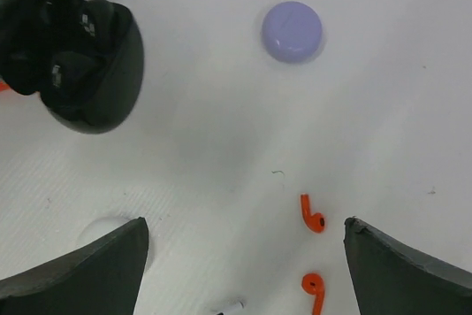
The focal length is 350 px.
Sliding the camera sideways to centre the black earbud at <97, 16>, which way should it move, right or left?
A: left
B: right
A
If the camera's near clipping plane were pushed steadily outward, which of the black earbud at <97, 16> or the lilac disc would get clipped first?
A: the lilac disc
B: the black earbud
B
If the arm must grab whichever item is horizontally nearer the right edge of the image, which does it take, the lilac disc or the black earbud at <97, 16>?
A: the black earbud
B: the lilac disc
B
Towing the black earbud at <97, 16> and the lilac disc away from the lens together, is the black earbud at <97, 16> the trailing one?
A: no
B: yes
B
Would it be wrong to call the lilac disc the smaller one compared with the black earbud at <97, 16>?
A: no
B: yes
B
